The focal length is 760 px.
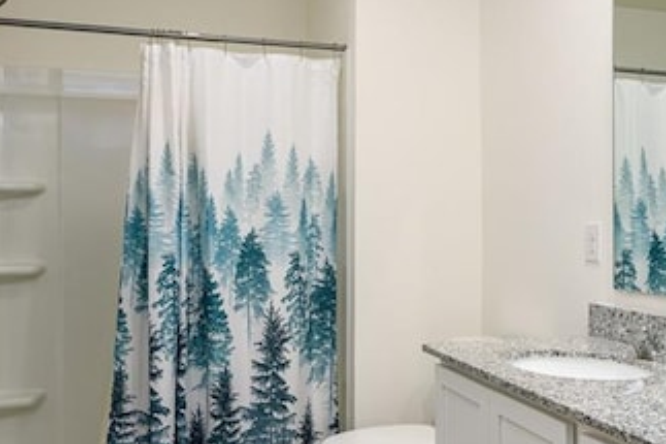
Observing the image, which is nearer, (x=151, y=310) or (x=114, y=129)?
(x=151, y=310)

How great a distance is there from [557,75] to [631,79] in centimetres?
41

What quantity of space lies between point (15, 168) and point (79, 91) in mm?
465

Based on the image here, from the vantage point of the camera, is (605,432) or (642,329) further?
(642,329)

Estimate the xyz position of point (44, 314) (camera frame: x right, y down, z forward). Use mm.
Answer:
(-1364, 443, 3736)

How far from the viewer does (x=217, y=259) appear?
2978mm

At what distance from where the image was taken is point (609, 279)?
7.53 feet

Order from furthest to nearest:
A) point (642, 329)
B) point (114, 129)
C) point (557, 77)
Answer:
point (114, 129)
point (557, 77)
point (642, 329)

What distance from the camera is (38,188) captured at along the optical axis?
3684 mm

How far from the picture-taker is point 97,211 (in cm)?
382

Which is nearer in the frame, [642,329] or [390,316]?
[642,329]

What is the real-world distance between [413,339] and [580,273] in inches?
35.4

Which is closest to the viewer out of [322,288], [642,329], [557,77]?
[642,329]

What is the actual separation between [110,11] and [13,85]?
0.57 metres

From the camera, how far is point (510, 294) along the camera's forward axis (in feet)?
9.60

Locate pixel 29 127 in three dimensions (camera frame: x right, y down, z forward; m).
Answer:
(-1.42, -0.45, 3.71)

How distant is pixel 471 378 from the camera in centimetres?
202

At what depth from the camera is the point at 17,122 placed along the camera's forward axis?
12.1ft

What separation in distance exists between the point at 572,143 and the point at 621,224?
383mm

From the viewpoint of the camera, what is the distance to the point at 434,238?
315 cm

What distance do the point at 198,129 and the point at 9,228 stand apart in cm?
126

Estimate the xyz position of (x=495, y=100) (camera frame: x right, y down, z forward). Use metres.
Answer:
(0.66, -0.49, 3.03)

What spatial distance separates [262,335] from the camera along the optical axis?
9.92 feet
